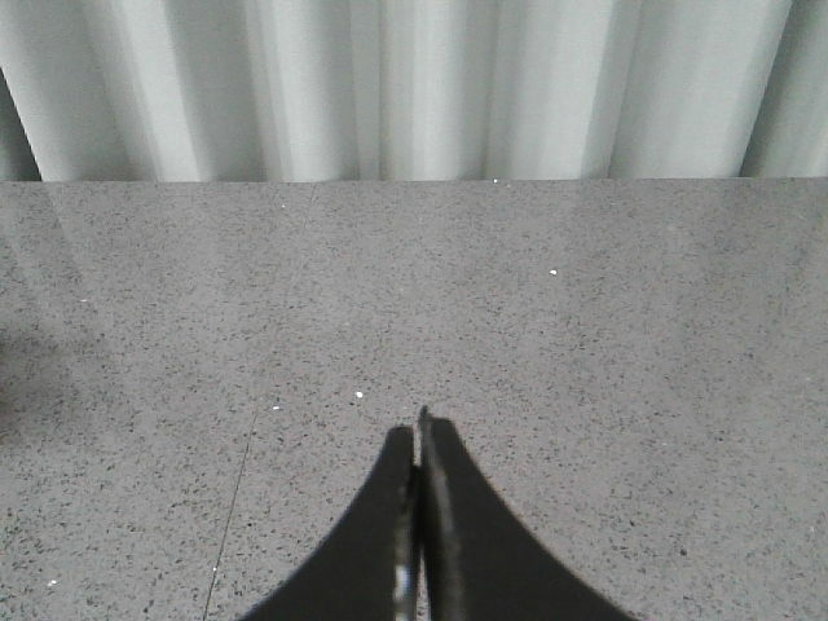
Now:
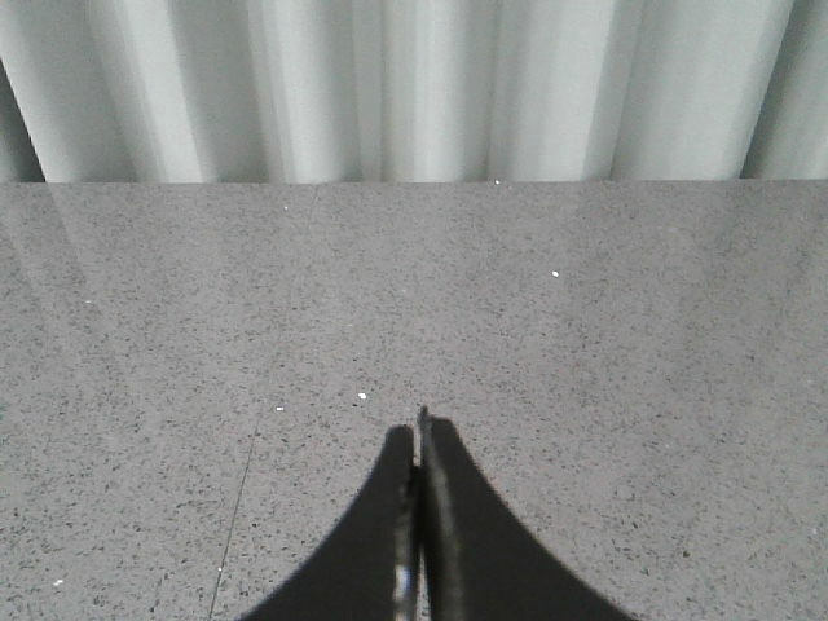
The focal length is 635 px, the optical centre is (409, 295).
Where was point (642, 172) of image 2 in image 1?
[640, 170]
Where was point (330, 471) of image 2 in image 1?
[326, 470]
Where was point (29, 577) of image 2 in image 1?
[22, 578]
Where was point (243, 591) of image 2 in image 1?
[238, 591]
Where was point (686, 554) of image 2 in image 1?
[683, 552]
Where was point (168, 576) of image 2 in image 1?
[163, 576]
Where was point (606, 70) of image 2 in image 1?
[604, 68]
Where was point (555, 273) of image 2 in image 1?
[553, 271]
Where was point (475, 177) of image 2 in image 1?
[473, 176]
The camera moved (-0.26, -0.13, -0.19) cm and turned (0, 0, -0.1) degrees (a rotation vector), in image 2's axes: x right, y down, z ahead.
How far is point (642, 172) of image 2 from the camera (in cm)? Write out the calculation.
Same point in image 1: (640, 170)
Lens distortion: small
Without the rotation = (640, 170) rotated by (0, 0, 0.1) degrees = (640, 170)
Parallax in x = 640 - 642 = -2 px, too small to triangulate
Estimated depth: about 69.9 cm
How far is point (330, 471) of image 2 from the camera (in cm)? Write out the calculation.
Same point in image 1: (326, 470)
Lens distortion: small
Without the rotation = (326, 470) rotated by (0, 0, 0.1) degrees = (326, 470)
Parallax in x = 326 - 330 = -4 px, too small to triangulate
Estimated depth: about 37.1 cm
